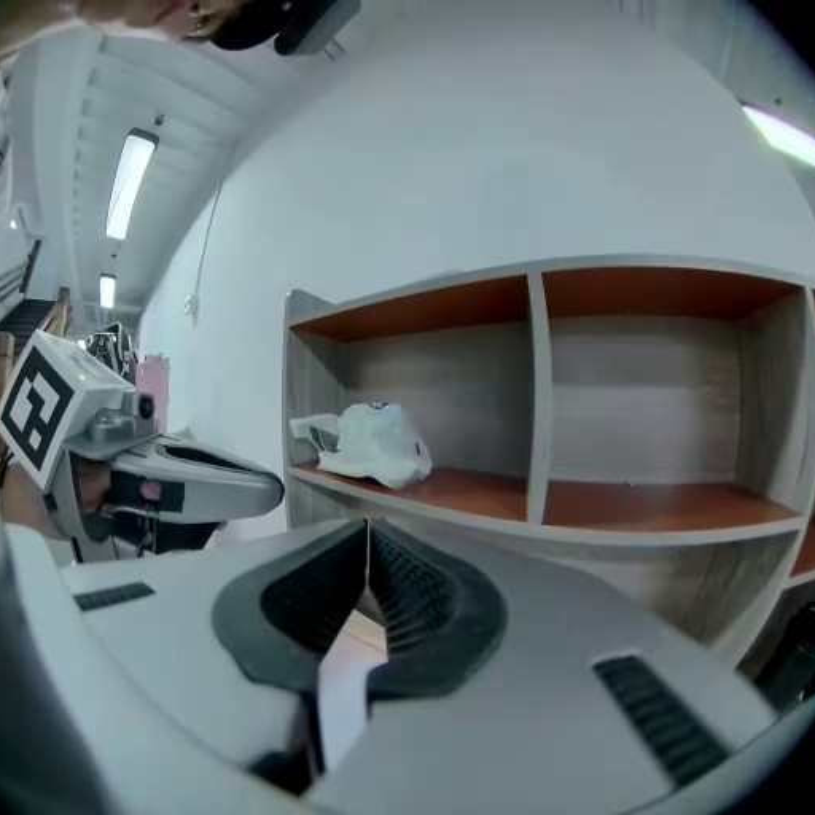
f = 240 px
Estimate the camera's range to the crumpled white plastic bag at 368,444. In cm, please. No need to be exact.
about 25 cm
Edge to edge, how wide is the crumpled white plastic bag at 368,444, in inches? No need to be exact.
about 3 in
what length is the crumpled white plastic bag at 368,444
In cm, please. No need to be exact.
about 13 cm
